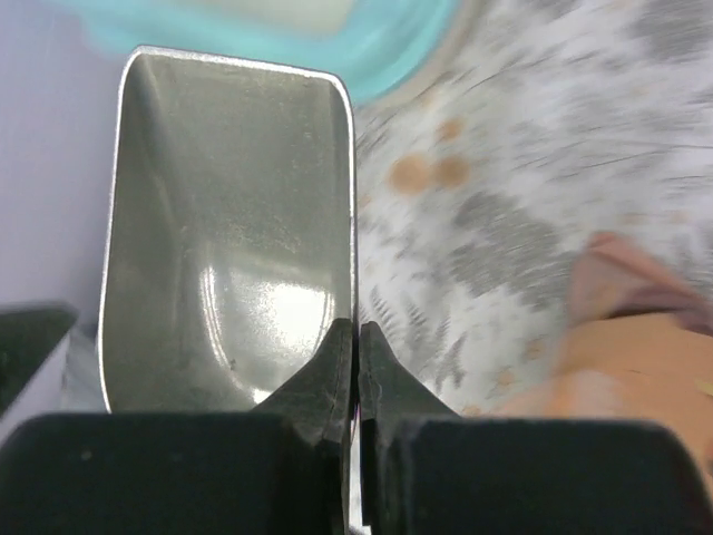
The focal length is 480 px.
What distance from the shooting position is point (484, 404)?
0.404m

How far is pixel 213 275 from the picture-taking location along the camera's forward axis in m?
0.164

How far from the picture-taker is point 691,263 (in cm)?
34.0

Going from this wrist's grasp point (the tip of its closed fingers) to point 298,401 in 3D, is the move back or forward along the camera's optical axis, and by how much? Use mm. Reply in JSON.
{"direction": "back", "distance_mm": 65}

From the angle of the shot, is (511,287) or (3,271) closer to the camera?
(511,287)

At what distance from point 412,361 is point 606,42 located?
305 millimetres

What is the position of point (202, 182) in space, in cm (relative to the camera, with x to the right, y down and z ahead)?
(-4.8, -2.7, 15.1)

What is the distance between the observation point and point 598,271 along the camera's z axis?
0.351 meters

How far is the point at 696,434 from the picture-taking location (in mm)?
243

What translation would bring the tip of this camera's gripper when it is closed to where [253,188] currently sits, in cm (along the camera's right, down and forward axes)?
(-3.2, -4.4, 0.1)

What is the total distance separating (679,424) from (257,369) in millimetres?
220

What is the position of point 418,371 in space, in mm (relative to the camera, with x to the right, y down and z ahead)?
(56, 94, 434)

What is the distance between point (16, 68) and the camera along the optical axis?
20.51 inches

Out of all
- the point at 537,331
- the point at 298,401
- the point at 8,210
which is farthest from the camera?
the point at 8,210

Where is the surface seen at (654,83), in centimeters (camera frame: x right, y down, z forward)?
(22.3, -13.8, 35.7)

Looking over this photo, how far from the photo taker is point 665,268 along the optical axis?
346 millimetres

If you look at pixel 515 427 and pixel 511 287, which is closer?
pixel 515 427

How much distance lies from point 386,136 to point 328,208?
0.333 meters

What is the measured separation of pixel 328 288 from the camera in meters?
0.163

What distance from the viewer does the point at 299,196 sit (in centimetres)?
14.9

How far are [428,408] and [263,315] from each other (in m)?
0.096

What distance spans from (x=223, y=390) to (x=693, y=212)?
34.6 centimetres

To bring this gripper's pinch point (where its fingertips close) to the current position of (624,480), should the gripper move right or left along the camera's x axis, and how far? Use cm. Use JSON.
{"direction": "right", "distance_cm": 1.7}

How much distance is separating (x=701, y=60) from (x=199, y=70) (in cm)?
37.5

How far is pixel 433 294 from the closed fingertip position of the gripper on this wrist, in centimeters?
29.0

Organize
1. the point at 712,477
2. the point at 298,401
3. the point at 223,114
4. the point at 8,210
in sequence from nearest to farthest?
1. the point at 298,401
2. the point at 223,114
3. the point at 712,477
4. the point at 8,210

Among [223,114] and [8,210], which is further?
[8,210]
